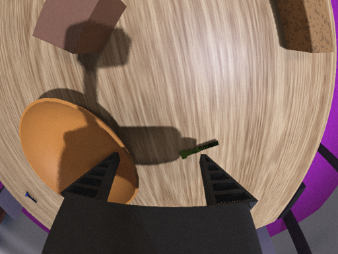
So how far away from us is the block at 79,24 in this picture? I need it in cm. Number only. 6.0
From the camera, how far is the bowl at 73,147? I need it in cm. Number only. 15.4
What's the camera's distance to the bolt at 197,149? I need it in cm. Number only. 15.3
Let me know the depth of the spot at pixel 119,80. I need it in cm. Number only. 12.4
